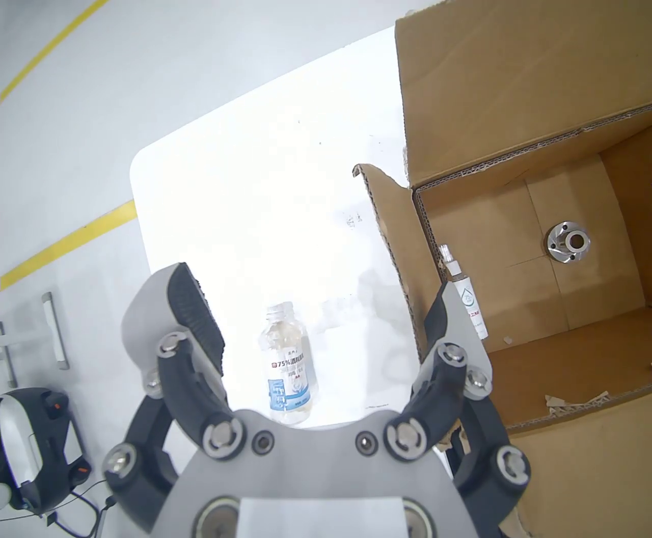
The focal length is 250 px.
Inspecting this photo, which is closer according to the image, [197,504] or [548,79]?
[197,504]

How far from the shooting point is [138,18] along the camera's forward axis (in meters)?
1.184

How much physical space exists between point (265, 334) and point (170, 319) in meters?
0.310

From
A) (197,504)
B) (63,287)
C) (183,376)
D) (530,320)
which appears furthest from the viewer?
(63,287)

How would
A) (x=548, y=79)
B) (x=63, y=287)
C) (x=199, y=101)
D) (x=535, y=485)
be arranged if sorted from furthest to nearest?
(x=63, y=287), (x=199, y=101), (x=535, y=485), (x=548, y=79)

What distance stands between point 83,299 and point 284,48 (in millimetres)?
1672

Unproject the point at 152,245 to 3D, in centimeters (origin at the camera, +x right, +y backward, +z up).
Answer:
(-32.6, -47.2, 5.1)

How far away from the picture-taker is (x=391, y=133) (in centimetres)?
36.9

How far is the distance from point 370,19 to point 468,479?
1.413 metres

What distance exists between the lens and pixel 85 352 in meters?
1.316

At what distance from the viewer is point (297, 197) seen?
40.6 cm

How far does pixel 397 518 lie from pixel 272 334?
0.340m

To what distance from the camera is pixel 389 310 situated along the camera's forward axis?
37.7 cm

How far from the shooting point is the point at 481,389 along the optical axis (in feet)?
0.261

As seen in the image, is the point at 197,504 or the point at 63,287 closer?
the point at 197,504

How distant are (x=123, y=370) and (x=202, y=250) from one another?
1.291 meters

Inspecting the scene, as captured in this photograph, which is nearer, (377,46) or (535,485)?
(535,485)

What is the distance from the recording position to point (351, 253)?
0.389 meters

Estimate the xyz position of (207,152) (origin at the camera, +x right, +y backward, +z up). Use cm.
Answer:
(-20.3, -44.1, 21.9)

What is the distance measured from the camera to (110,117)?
4.052 ft

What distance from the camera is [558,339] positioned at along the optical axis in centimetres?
30.8

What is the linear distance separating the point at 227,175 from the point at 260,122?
109 mm

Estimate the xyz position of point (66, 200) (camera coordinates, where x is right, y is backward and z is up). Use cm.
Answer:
(-146.8, -132.4, 41.4)
